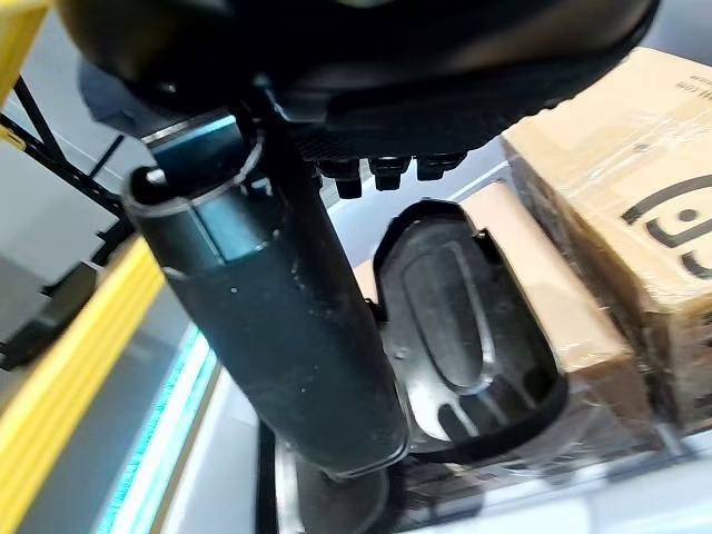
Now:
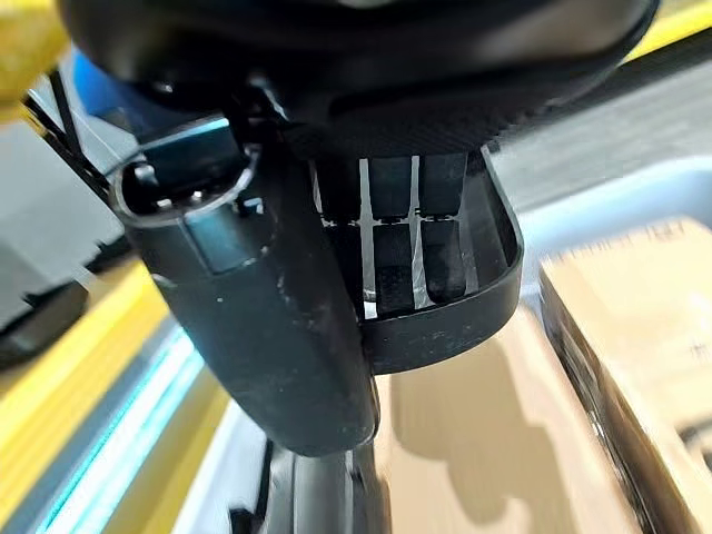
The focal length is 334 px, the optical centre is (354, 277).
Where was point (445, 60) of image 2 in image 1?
on the gripper
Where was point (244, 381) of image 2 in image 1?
on the gripper
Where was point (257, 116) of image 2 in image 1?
on the gripper
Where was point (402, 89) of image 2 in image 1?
on the gripper
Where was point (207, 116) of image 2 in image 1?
on the gripper
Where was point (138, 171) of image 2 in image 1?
on the gripper
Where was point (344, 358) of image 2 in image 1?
on the gripper
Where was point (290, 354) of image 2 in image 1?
on the gripper
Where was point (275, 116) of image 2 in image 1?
on the gripper
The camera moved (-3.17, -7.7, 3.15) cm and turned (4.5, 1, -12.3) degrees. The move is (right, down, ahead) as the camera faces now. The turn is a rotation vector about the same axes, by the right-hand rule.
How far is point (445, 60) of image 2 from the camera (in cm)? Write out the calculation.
Same point in image 1: it moves with the camera, so can't triangulate
Estimated depth: about 4.5 cm
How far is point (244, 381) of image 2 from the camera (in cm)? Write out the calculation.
Same point in image 1: it moves with the camera, so can't triangulate
Estimated depth: about 7.2 cm
